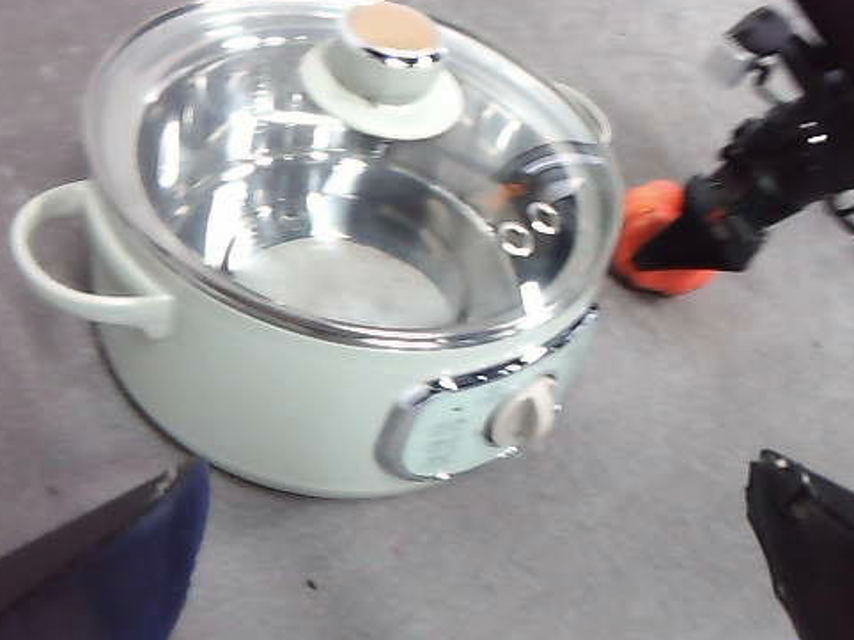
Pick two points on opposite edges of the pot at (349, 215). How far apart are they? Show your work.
Physical span ≈ 23.8 cm
Edge pixels: (84, 109), (573, 374)
Apparent span = √((573 - 84)² + (374 - 109)²) = 556 px
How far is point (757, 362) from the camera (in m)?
0.546
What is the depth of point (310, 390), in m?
0.316
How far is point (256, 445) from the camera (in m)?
0.349
